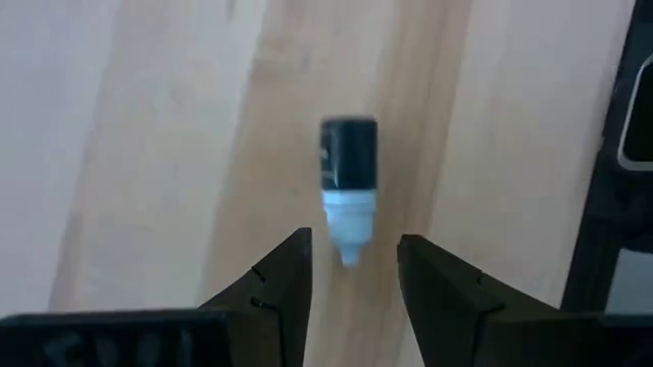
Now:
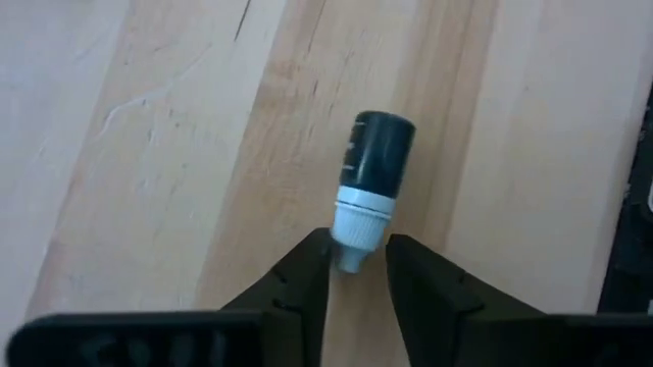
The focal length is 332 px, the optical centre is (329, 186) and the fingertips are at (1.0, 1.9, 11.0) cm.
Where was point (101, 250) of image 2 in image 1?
[113, 221]
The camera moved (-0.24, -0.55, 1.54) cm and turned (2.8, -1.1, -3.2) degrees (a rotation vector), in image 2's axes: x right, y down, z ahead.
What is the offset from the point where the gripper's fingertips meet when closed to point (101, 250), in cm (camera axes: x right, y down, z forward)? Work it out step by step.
In image 1: (113, 221)
Lens distortion: small
With the camera's turn undone = (113, 221) rotated by (-2.8, 1.1, 3.2) degrees = (119, 225)
Shift in y = 225 - 250 = -25 px
Pixels from centre = 225 - 186 = 39 px
Depth = (focal length · move down - pixels from centre · move ahead) / shift = (332 · (-0.55) - 39 · 1.54) / (-25) = (-182.6 - 60.06) / (-25) = -242.66 / (-25) = 9.7 cm
Right of the camera = (x - centre x) · depth / focal length = (101 - 329) · 9.7 / 332 = -6.7 cm
Down from the camera = (y - centre y) · depth / focal length = (250 - 186) · 9.7 / 332 = 1.9 cm
Offset = (right, down, depth) - fingertips = (-6.7, 1.9, 9.7) - (1.0, 1.9, 11.0) = (-7.7, 0.0, -1.3) cm
Between the fingers? no
